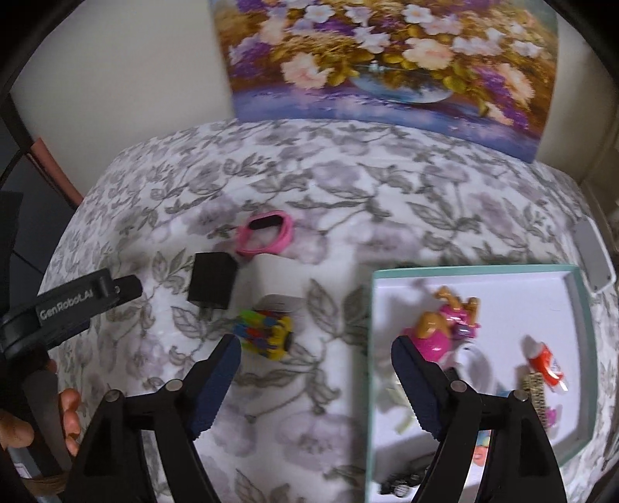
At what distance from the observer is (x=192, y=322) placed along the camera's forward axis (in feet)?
0.724

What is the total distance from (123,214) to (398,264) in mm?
462

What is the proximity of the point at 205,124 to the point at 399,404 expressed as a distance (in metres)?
0.609

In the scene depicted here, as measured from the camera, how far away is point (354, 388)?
0.177 metres

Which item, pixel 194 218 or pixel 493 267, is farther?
pixel 194 218

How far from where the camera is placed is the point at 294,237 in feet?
0.817

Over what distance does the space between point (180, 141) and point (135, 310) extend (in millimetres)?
390

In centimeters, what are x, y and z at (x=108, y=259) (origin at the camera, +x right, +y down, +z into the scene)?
(-32.4, -2.1, 27.2)

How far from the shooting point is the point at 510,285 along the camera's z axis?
0.189 metres

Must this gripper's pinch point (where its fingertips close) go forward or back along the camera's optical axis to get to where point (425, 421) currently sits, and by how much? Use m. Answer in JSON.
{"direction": "back", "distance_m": 0.062}

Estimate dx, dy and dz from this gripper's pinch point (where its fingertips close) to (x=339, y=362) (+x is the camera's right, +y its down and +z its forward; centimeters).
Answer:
(2.0, 3.9, 6.0)

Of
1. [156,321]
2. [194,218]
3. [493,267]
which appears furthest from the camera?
[194,218]

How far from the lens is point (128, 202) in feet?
1.126

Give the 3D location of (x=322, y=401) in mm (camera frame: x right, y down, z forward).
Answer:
(8, 106, 176)

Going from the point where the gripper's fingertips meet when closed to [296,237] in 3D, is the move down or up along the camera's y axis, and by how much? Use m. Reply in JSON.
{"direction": "up", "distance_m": 0.073}

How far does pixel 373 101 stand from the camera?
1.014ft

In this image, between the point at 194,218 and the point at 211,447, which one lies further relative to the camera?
the point at 194,218

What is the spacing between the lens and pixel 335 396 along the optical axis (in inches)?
6.95

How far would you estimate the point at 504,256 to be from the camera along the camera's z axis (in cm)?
20.7

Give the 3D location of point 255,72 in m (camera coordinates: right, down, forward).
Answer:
(-0.102, -0.352, 0.301)

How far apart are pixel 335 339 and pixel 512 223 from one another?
26.8 centimetres

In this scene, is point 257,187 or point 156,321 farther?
point 257,187

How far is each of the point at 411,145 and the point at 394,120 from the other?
0.230ft

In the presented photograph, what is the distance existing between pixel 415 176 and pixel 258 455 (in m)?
0.351

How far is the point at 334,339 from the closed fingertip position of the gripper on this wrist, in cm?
7.4

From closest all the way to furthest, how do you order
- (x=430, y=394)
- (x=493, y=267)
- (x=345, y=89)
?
1. (x=430, y=394)
2. (x=493, y=267)
3. (x=345, y=89)

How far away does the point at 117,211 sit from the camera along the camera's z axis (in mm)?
339
